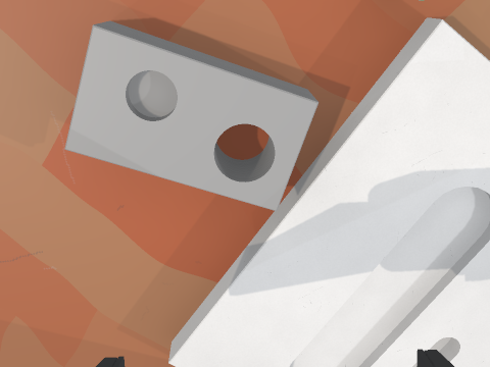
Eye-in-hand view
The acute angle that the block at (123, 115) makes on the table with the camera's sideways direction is 19 deg.
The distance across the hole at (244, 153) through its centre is 0.023 meters.
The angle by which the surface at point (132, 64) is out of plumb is 90 deg.
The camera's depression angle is 69 deg.
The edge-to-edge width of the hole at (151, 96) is 0.018 meters.
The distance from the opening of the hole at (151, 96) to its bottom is 0.006 meters.
